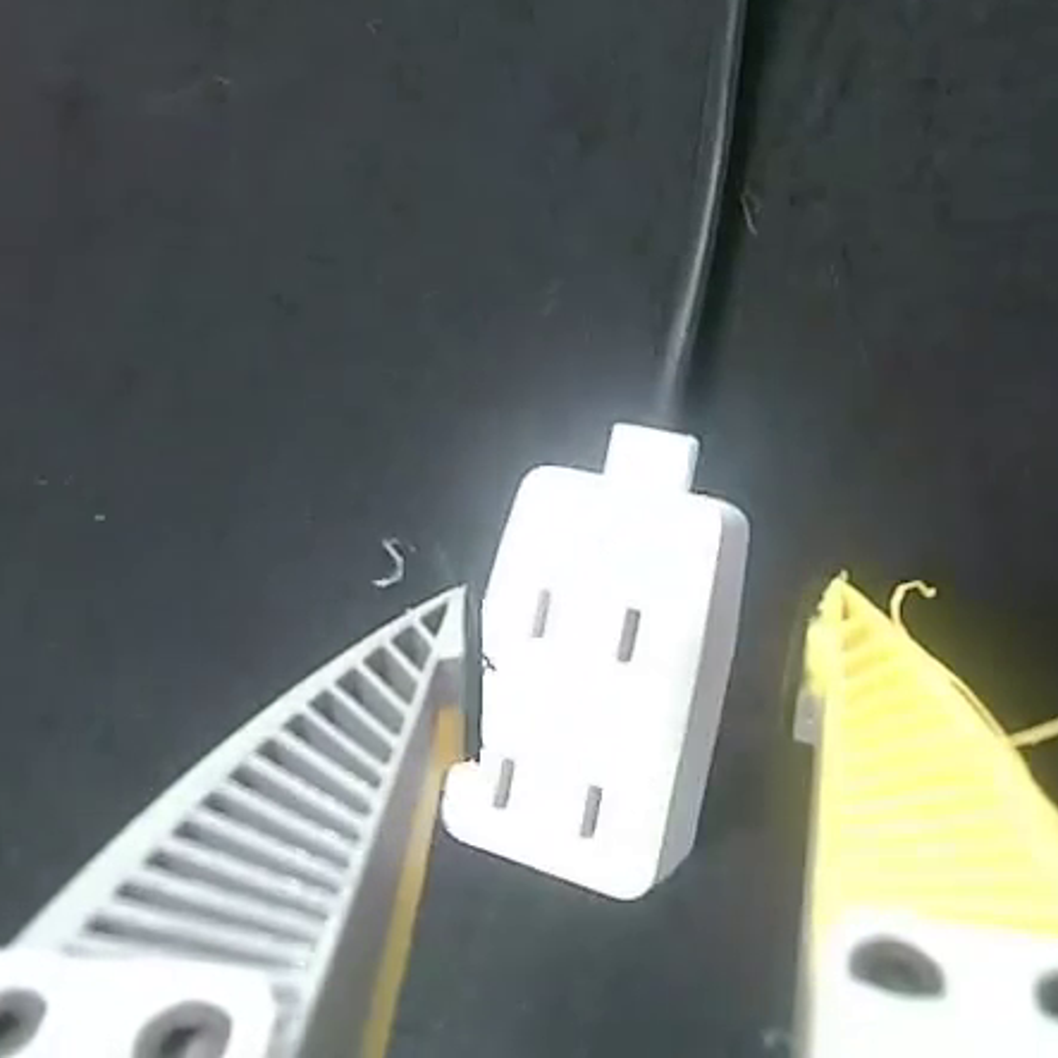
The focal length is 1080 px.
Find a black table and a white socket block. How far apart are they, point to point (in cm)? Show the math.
Black table: at (137, 271), depth ≈ 18.5 cm
White socket block: at (600, 677), depth ≈ 12.5 cm
Offset in the image plane ≈ 9.7 cm
Depth offset = 18.5 − 12.5 = 6.0 cm
Total distance = √(offset in the image plane² + depth offset²) = √(9.7² + 6.0²) = 11.4 cm
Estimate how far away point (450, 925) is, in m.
0.15
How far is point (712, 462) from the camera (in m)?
0.14
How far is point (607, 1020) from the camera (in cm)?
14.3
